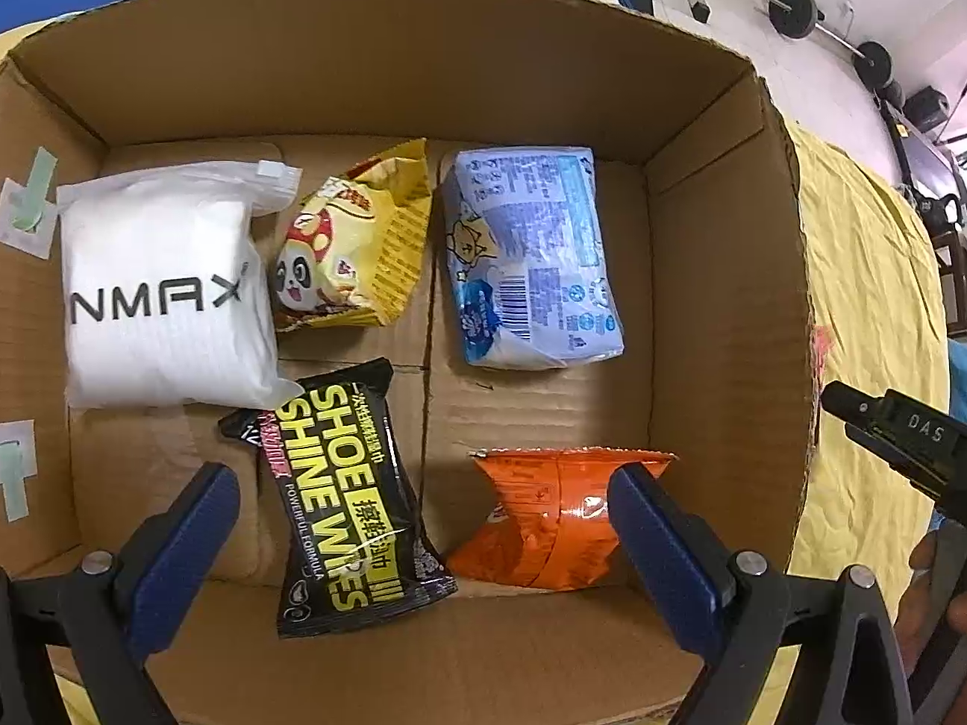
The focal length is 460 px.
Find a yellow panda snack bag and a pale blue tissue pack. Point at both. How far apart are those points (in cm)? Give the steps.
Yellow panda snack bag: at (351, 250), depth ≈ 17.0 cm
Pale blue tissue pack: at (530, 258), depth ≈ 17.7 cm
Gap across the image ≈ 6.9 cm
Depth gap = 17.7 − 17.0 = 0.7 cm
Straight-line distance = √(gap across the image² + depth gap²) = √(6.9² + 0.7²) = 6.9 cm
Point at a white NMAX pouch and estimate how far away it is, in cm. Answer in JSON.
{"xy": [164, 288], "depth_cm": 15.5}
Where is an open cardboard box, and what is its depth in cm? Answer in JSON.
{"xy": [727, 303], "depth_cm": 16.5}
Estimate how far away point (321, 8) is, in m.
0.14
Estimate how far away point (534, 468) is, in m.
0.17
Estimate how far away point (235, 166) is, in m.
0.18
